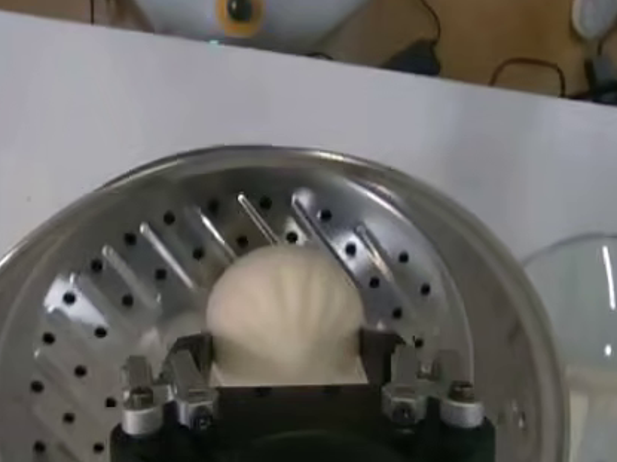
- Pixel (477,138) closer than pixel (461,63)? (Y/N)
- Y
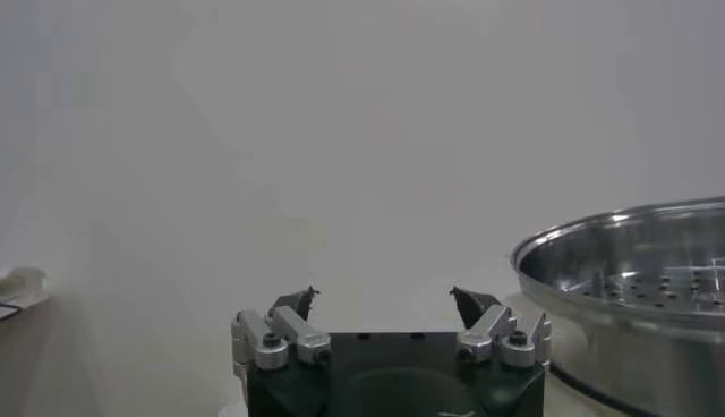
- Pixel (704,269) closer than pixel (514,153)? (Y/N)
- Y
